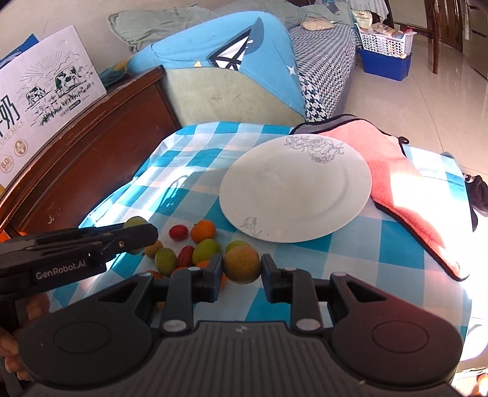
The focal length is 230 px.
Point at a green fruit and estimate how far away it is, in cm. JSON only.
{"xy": [209, 247], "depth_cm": 24.2}
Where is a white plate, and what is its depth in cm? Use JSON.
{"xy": [295, 188], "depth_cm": 29.3}
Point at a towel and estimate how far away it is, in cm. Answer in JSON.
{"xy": [407, 196], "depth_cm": 20.7}
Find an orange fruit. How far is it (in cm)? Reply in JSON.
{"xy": [204, 229], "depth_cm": 26.1}
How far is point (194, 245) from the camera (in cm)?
27.8
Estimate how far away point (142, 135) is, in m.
0.46
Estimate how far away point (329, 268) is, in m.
0.21
